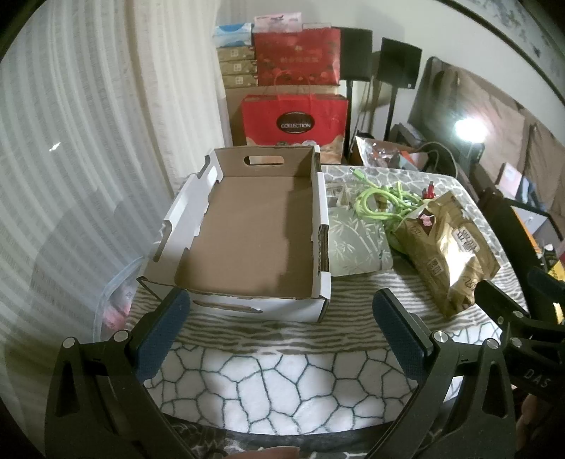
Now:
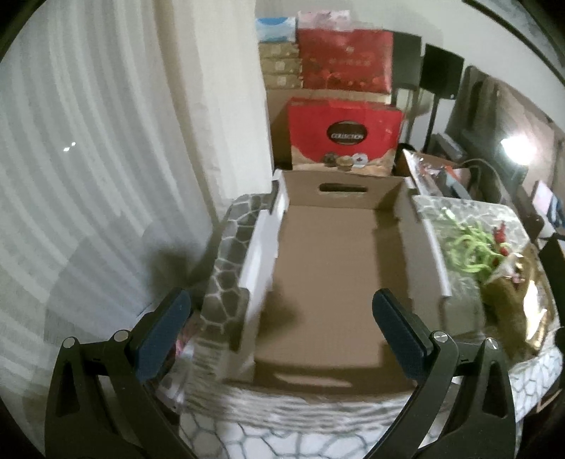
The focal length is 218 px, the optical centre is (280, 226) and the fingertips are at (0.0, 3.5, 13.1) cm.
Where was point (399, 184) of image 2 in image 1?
[311, 150]
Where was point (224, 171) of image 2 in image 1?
[177, 155]
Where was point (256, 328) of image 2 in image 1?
[178, 259]
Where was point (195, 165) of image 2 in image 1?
[156, 151]
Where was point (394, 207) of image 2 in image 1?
[310, 173]
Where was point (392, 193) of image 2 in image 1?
[308, 161]
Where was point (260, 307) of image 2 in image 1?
[185, 245]
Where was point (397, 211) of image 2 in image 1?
[311, 175]
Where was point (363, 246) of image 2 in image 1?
[277, 203]
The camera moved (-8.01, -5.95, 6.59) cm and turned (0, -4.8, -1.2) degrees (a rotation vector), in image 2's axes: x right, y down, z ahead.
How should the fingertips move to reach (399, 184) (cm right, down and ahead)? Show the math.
Same point in image 1: (311, 150)
Lens distortion: too large to triangulate
Depth ≈ 25.7 cm
Right of the camera ≈ 15.8 cm
Down from the camera ≈ -5.7 cm
Offset = (right, down, depth) − fingertips = (15.8, -5.7, 25.7) − (0.0, 3.5, 13.1) = (15.8, -9.2, 12.6) cm
If I closed now, would that point be between the fingertips? no
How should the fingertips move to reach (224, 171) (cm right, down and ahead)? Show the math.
Same point in image 1: (177, 155)
Lens distortion: too large to triangulate
Depth ≈ 32.5 cm
Right of the camera ≈ -8.8 cm
Down from the camera ≈ -8.7 cm
Offset = (right, down, depth) − fingertips = (-8.8, -8.7, 32.5) − (0.0, 3.5, 13.1) = (-8.8, -12.2, 19.4) cm
If I closed now, would that point be between the fingertips? no
